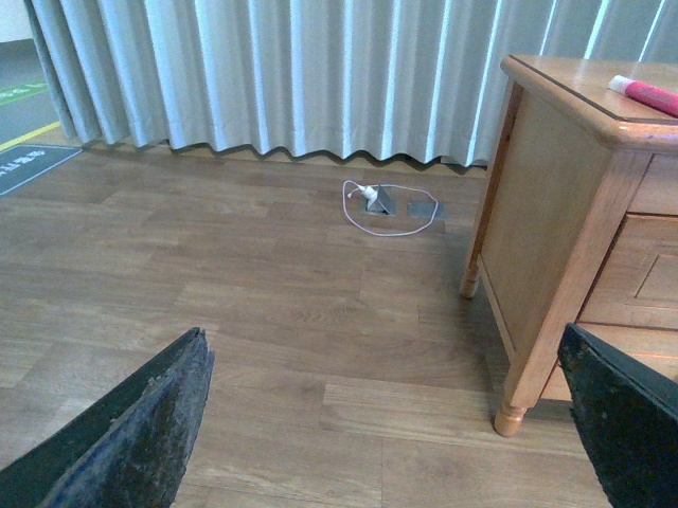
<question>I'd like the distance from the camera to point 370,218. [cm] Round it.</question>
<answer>131</answer>
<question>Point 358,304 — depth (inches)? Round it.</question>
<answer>38</answer>
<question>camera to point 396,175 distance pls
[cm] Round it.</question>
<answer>160</answer>
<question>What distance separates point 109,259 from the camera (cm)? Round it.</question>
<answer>107</answer>
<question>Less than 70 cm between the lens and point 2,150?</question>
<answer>no</answer>
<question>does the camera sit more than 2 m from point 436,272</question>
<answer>no</answer>
